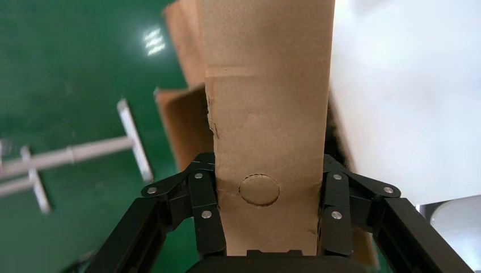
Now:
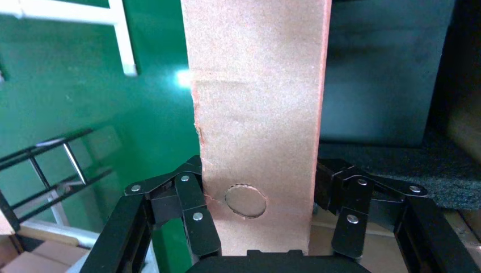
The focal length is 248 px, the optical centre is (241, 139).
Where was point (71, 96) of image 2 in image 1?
[105, 208]
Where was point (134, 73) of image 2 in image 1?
[150, 177]
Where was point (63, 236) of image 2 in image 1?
out of view
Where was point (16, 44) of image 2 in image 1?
[63, 178]
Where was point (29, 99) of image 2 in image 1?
[73, 220]
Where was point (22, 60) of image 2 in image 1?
[68, 189]
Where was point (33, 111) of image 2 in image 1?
[76, 229]
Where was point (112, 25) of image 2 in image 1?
[130, 147]
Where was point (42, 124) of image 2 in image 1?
[83, 238]
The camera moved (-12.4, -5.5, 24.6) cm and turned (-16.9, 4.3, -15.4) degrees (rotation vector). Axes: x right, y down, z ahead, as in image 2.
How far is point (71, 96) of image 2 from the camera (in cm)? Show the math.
In image 1: (105, 208)
Lens distortion: small
Without the rotation = (105, 208) rotated by (16.9, -4.3, 15.4) degrees = (78, 94)
Disparity in x = 78 - 71 = 7 px, too small to triangulate
Depth by eye ≈ 123.9 cm
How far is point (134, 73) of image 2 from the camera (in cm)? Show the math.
In image 1: (150, 177)
Lens distortion: small
Without the rotation = (150, 177) rotated by (16.9, -4.3, 15.4) degrees = (130, 75)
Disparity in x = 130 - 134 = -4 px, too small to triangulate
Depth by eye ≈ 105.3 cm
